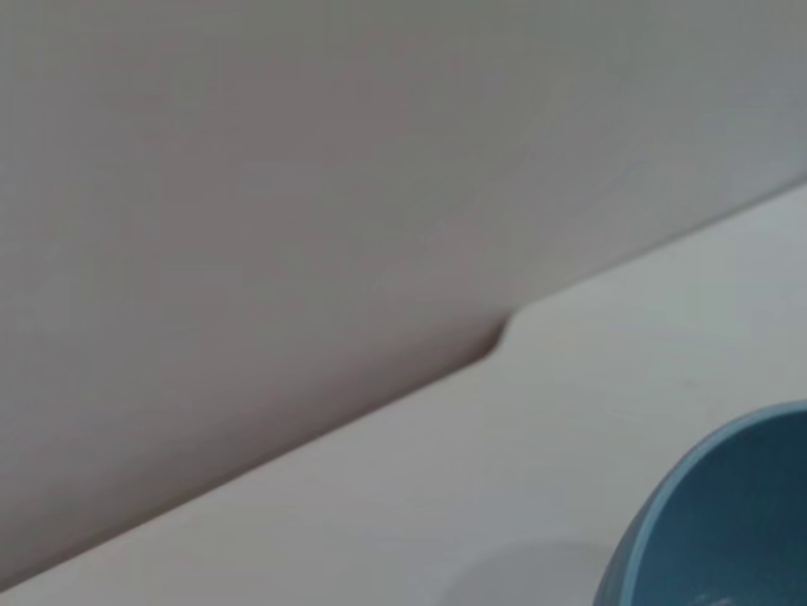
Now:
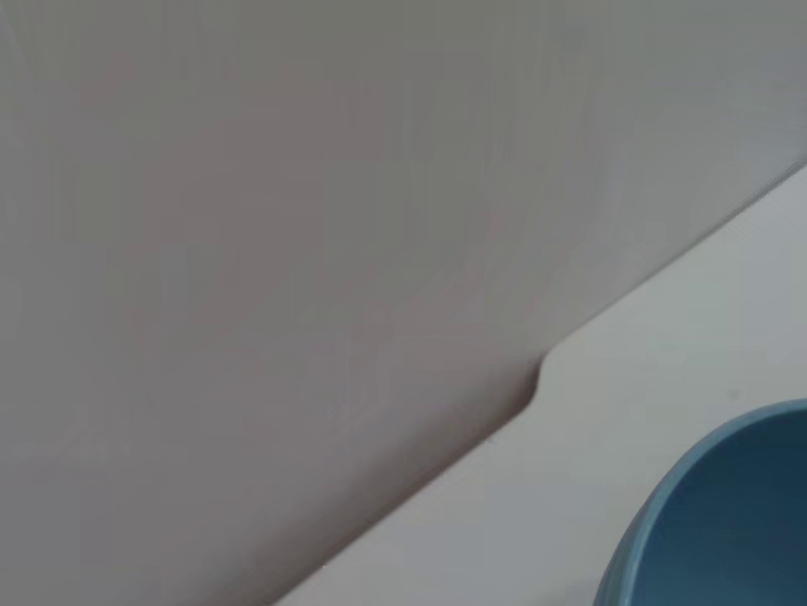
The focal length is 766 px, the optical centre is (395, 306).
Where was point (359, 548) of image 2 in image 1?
[306, 451]
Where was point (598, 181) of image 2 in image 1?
[615, 146]
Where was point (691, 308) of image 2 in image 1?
[672, 295]
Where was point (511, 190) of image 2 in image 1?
[532, 132]
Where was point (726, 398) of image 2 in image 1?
[688, 385]
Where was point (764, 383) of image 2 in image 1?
[727, 378]
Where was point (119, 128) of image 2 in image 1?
out of view
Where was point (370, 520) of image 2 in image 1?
[319, 429]
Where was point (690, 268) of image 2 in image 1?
[679, 257]
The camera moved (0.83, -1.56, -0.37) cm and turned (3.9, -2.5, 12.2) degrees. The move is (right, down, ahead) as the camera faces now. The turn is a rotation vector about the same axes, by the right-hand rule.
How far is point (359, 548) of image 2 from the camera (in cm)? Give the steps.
Match in image 1: (306, 451)
Lens distortion: small
With the camera's turn undone = (306, 451) rotated by (-3.9, 2.5, -12.2) degrees = (377, 517)
Disparity in y = 517 - 548 = -31 px
Pixels from centre = 517 - 306 = 211 px
Depth = (focal length * move down - pixels from centre * move ahead) / disparity = (766 * (-1.56) - 211 * (-0.37)) / (-31) = (-1194.96 - (-78.07)) / (-31) = -1116.89 / (-31) = 36.0 cm
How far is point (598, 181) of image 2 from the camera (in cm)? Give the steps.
Match in image 1: (615, 146)
Lens distortion: small
With the camera's turn undone = (615, 146) rotated by (-3.9, 2.5, -12.2) degrees = (615, 152)
Disparity in y = 152 - 181 = -29 px
Pixels from centre = 152 - 306 = -154 px
Depth = (focal length * move down - pixels from centre * move ahead) / disparity = (766 * (-1.56) - (-154) * (-0.37)) / (-29) = (-1194.96 - 56.98) / (-29) = -1251.94 / (-29) = 43.2 cm
